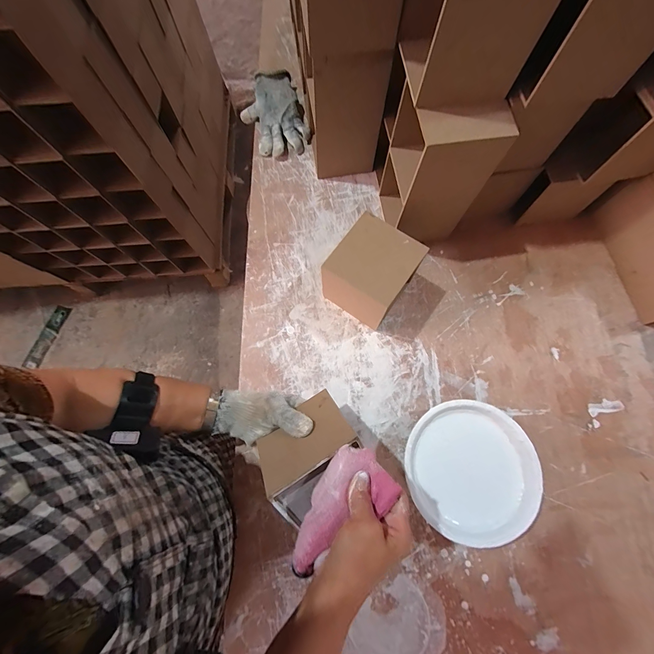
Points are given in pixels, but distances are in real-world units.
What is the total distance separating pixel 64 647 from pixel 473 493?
0.426 metres

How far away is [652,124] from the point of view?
1.183 feet

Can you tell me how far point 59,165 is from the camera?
691 millimetres

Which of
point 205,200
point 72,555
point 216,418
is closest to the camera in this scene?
point 72,555

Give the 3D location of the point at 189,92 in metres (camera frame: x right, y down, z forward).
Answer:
(-0.462, -0.789, 1.041)

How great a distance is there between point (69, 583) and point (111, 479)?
7.1 centimetres

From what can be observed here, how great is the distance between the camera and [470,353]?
0.505 m

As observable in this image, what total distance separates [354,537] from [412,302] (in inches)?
14.61

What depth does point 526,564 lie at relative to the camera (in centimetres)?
42.4

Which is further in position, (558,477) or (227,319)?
(227,319)

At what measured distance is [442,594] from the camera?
41.3 centimetres

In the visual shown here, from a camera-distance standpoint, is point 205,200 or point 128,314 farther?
point 128,314

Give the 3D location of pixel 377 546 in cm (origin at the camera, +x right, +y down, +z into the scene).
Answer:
(4.2, 18.0, 25.4)

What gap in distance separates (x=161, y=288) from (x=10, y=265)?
469 millimetres

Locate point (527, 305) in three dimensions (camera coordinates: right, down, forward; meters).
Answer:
(0.340, -0.036, 0.526)

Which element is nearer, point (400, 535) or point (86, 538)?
point (86, 538)

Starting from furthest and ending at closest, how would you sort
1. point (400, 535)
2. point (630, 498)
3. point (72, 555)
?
point (630, 498), point (400, 535), point (72, 555)

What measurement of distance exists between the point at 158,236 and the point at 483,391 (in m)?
0.985

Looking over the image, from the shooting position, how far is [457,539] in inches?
15.11

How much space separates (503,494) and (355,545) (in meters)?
0.266

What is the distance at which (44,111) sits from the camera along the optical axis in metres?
0.579

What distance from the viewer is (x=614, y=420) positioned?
470 mm

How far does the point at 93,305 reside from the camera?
1.333 metres
